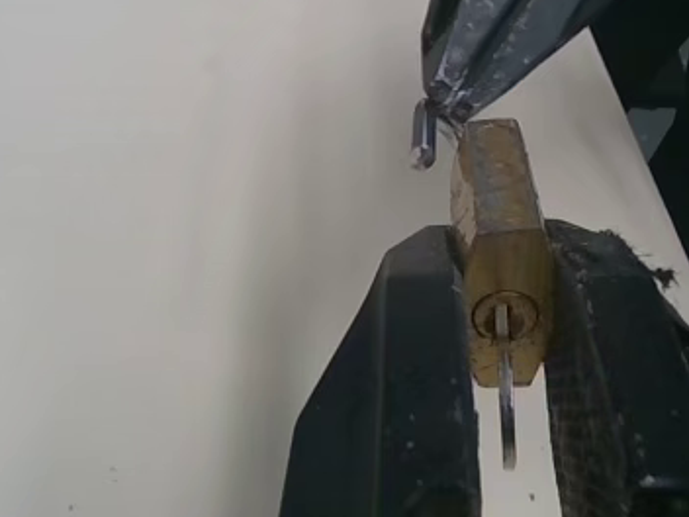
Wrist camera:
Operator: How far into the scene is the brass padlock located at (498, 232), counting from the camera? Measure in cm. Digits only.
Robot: 8.8
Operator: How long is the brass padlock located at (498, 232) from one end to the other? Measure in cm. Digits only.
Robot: 3.6
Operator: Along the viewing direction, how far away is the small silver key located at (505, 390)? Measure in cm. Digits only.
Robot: 9.1
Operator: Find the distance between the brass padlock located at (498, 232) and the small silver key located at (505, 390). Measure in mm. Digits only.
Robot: 20
